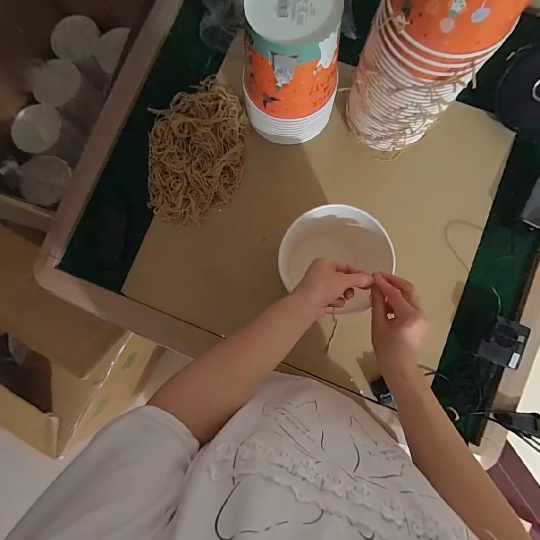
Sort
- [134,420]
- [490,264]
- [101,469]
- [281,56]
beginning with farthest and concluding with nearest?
[490,264], [281,56], [134,420], [101,469]

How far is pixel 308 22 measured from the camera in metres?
0.40

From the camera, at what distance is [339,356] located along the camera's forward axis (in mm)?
547

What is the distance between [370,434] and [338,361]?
0.649 feet

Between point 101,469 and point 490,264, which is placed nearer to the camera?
point 101,469

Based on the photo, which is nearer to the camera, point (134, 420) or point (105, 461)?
point (105, 461)

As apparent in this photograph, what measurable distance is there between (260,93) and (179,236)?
0.29 metres

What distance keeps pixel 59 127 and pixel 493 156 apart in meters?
1.22

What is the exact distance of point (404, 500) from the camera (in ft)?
0.78

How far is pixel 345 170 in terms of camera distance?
618mm

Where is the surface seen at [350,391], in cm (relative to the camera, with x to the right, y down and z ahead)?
(14.5, 21.9, 53.8)

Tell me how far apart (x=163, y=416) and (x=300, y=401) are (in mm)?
165

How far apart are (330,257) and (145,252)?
0.35 m

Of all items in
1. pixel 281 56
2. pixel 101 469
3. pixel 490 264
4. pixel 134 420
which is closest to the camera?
pixel 101 469

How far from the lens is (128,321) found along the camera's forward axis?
0.57 m

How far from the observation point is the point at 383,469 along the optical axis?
27.3 cm

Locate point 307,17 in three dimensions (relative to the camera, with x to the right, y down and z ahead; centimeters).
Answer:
(4.9, -33.6, 39.7)

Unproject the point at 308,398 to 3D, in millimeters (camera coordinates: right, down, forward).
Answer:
(51, 169, 393)

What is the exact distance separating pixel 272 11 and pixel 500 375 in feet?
2.22

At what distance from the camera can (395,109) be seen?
47.1cm

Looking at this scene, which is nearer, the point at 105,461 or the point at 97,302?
the point at 105,461

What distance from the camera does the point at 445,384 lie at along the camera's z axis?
1.735 ft

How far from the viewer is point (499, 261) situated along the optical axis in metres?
0.54
